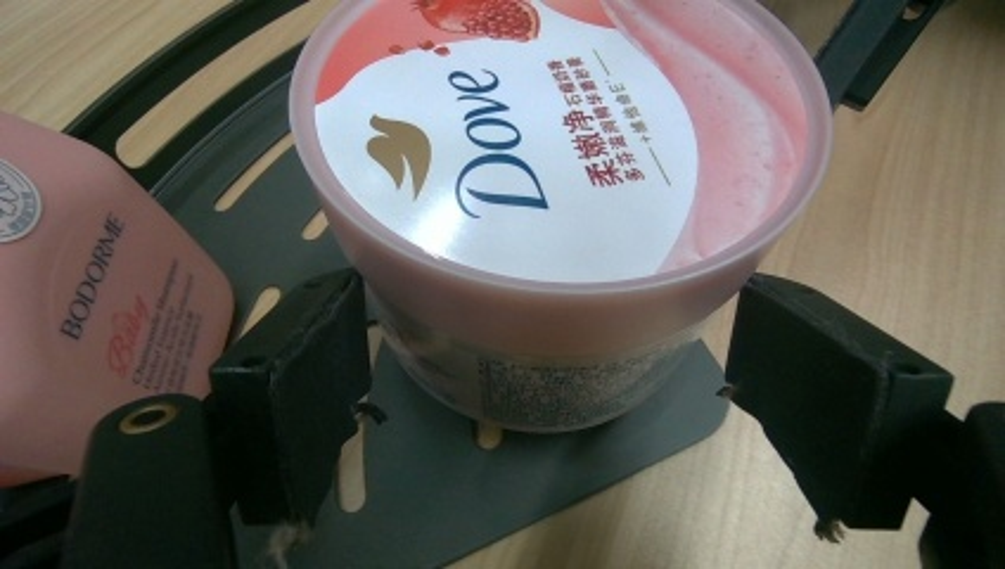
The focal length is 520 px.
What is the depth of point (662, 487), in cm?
13.7
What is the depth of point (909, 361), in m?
0.063
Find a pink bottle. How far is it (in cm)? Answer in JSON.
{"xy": [95, 321], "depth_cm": 10.8}
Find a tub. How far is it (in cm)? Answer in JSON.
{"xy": [558, 178], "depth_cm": 7.1}
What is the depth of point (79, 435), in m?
0.102
